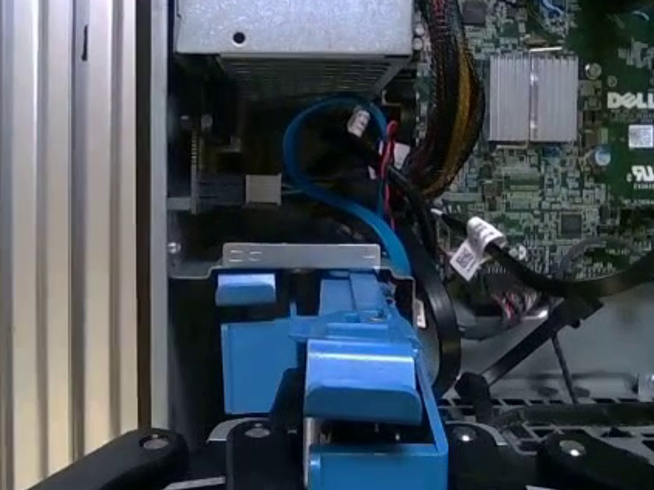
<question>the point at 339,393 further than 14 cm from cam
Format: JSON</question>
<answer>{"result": false}</answer>
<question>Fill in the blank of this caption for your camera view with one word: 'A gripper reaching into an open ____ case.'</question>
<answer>Computer</answer>
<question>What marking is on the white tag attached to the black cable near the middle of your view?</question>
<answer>A small square code and printed text</answer>
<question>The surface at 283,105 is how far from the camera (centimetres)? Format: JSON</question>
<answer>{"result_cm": 24}</answer>
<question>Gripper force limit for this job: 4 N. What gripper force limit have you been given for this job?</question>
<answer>The gripper force limit is 4 N.</answer>
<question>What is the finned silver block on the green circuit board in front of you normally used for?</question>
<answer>It is a heatsink, used to draw heat away from a chip.</answer>
